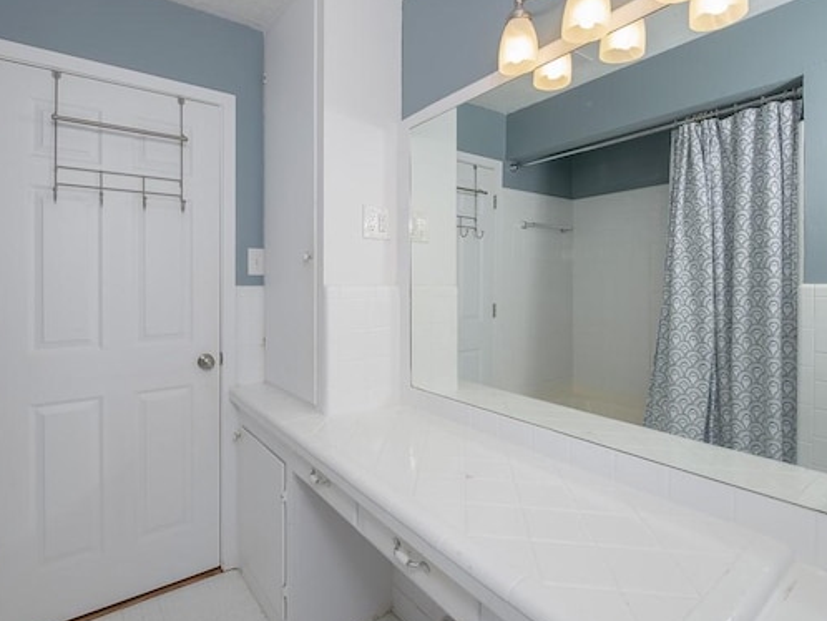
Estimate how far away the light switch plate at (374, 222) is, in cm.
170.5
